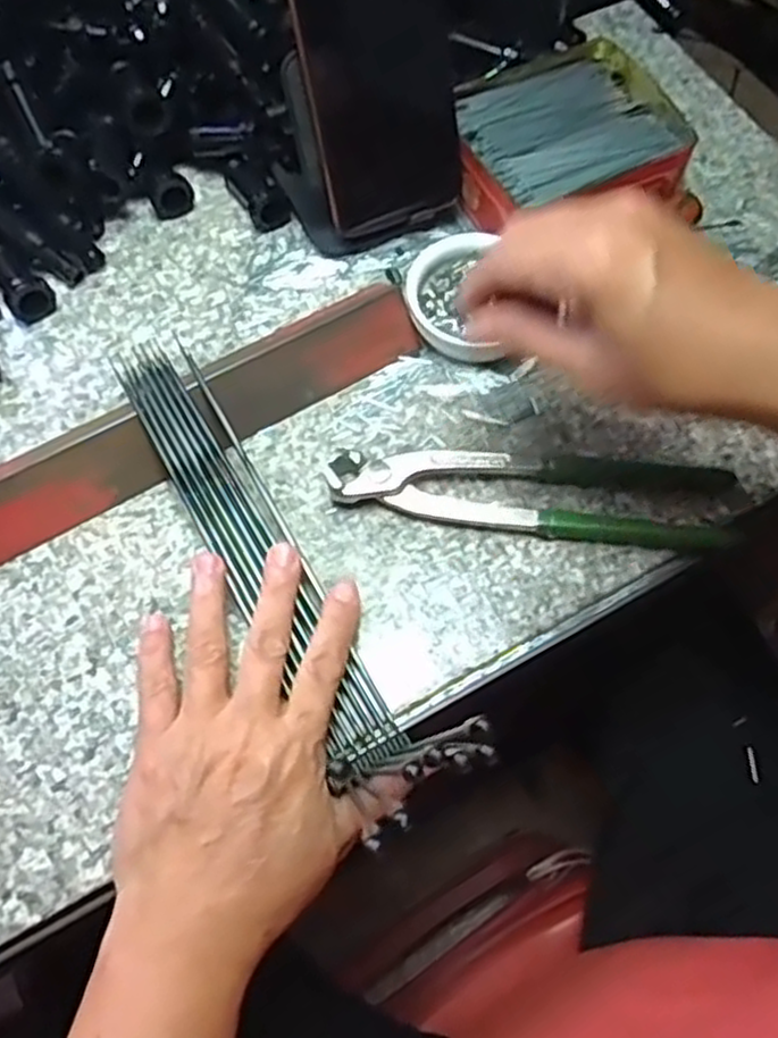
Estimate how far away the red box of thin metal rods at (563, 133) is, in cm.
49.4
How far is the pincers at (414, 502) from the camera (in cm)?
41.6
